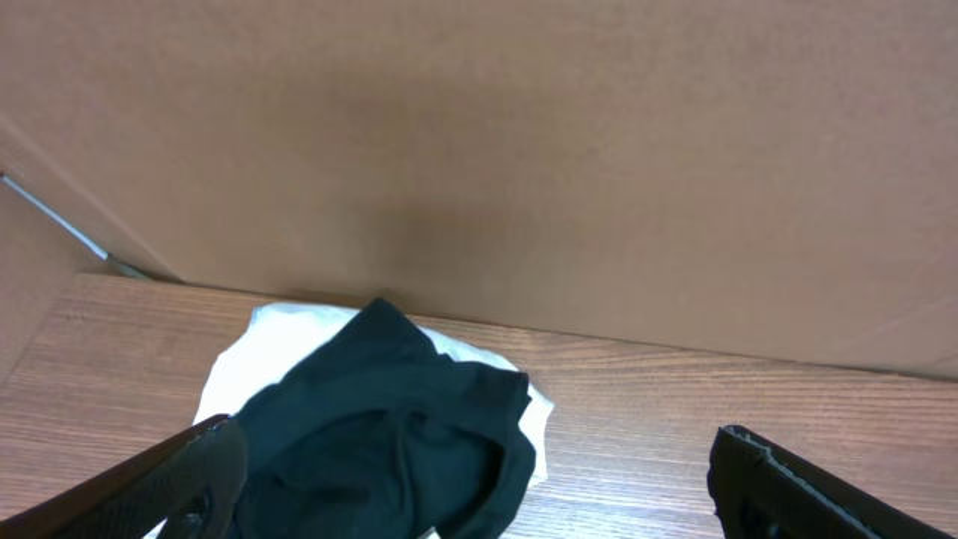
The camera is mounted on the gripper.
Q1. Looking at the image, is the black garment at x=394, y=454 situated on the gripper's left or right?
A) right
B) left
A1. B

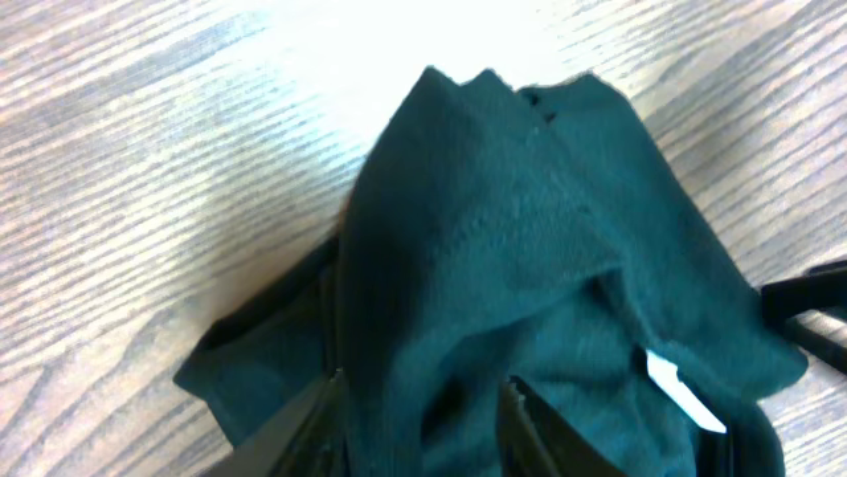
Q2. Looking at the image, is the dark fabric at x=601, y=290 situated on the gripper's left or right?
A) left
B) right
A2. B

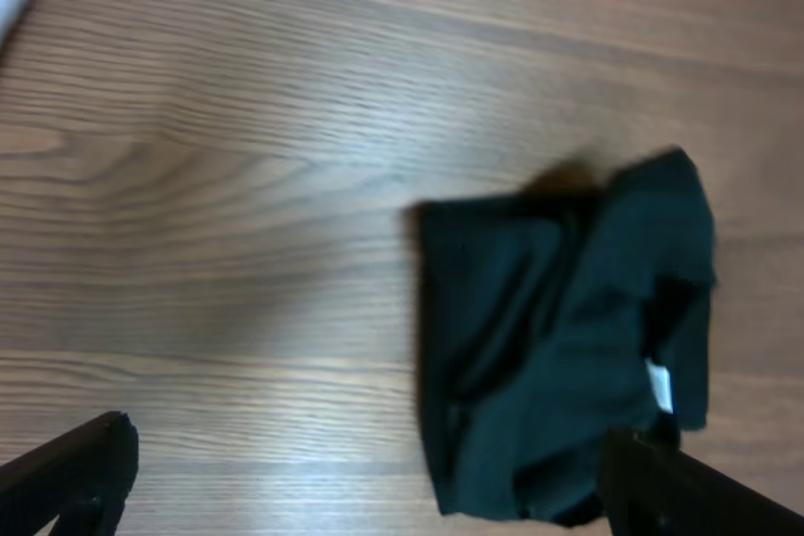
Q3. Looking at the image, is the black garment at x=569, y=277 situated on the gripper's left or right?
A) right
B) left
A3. A

